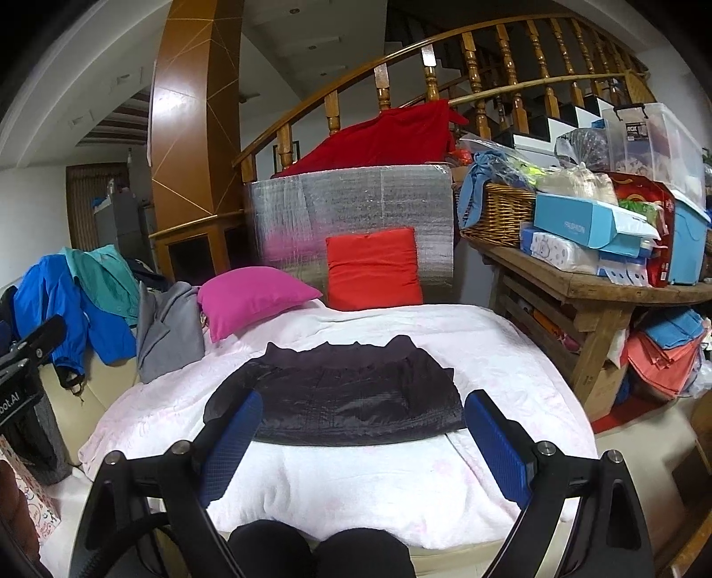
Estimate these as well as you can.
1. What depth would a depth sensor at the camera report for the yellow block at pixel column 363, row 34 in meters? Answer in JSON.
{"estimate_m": null}
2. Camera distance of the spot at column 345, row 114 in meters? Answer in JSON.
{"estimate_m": 3.618}
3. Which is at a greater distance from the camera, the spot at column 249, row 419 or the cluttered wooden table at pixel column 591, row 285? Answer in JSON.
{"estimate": "cluttered wooden table at pixel column 591, row 285"}
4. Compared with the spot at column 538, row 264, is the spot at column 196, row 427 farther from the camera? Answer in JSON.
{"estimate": false}
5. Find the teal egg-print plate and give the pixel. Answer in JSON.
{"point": null}
